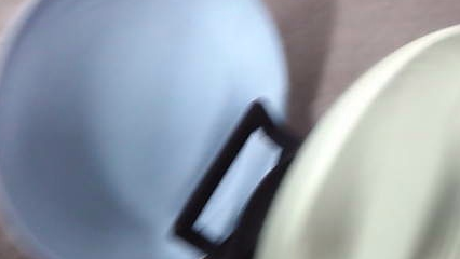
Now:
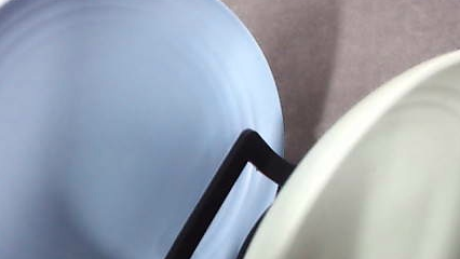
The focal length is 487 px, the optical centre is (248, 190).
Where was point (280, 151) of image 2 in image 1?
[282, 120]
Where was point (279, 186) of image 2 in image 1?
[279, 152]
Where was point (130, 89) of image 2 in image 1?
[154, 56]
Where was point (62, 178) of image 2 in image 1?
[92, 132]
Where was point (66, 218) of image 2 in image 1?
[94, 169]
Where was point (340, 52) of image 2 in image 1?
[335, 36]
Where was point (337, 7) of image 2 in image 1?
out of view
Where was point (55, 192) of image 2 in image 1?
[86, 144]
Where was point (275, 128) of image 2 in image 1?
[279, 100]
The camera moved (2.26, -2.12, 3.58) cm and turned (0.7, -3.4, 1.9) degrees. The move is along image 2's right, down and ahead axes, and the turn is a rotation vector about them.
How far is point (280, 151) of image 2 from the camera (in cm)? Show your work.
In image 1: (282, 120)
Lens distortion: small
Corrected for the turn = (282, 120) rotated by (-0.7, 3.4, -1.9) degrees = (309, 124)
Disparity in x = 309 − 280 = 29 px
Pixels from centre = 309 − 248 = 61 px
Depth = (focal length × move right − pixels from centre × move ahead) / disparity = (487 × 2.26 − 61 × 3.58) / 29 = (1100.62 − 218.38) / 29 = 882.24 / 29 = 30.4 cm
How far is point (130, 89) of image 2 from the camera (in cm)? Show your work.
In image 1: (154, 56)
Lens distortion: small
Corrected for the turn = (154, 56) rotated by (-0.7, 3.4, -1.9) degrees = (180, 66)
Disparity in x = 180 − 130 = 50 px
Pixels from centre = 180 − 248 = -68 px
Depth = (focal length × move right − pixels from centre × move ahead) / disparity = (487 × 2.26 − (-68) × 3.58) / 50 = (1100.62 − (-243.44)) / 50 = 1344.06 / 50 = 26.9 cm
